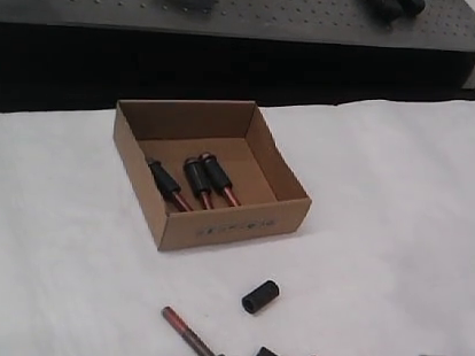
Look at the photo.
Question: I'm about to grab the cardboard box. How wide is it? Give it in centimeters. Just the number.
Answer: 16.1

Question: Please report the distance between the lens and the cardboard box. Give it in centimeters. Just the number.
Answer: 61.0

